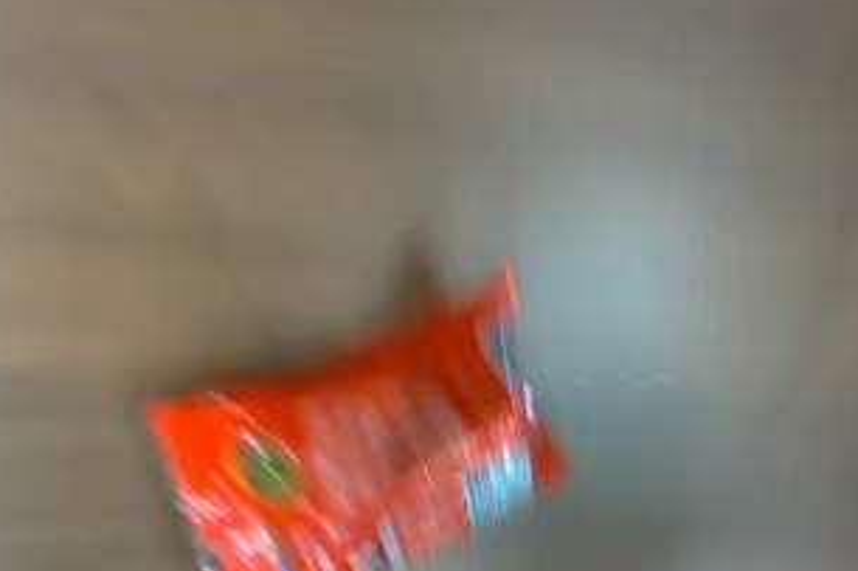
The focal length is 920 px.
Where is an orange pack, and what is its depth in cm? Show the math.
Location: (350, 465)
Edge pixels: (191, 529), (533, 398)
Apparent size = √((533 − 191)² + (529 − 398)²) = 366 px
Physical size ≈ 14.0 cm
Depth = focal length × physical size ÷ apparent size = 920 × 14.0 ÷ 366 = 35.2 cm
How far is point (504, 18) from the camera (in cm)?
35.4
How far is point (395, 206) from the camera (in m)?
0.36
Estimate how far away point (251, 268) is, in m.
0.34
